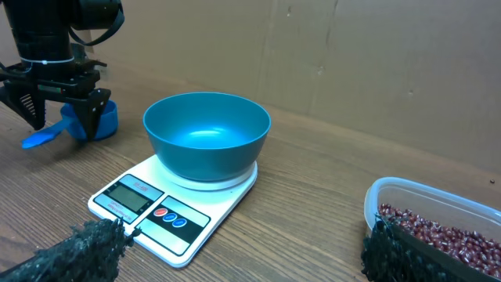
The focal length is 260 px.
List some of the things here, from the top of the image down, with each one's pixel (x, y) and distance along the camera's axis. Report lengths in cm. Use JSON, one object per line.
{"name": "teal plastic bowl", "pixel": [199, 136], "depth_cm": 41.1}
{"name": "clear plastic container", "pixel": [450, 210], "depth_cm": 29.6}
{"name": "white digital kitchen scale", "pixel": [175, 215], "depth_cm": 29.6}

